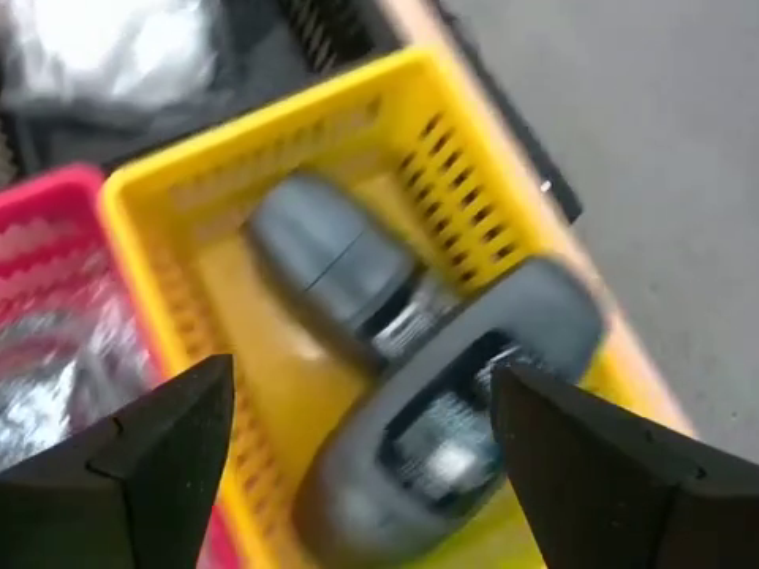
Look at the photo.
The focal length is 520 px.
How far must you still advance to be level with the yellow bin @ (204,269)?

About 9.2 cm

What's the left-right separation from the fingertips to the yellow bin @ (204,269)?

5.4 cm to the left

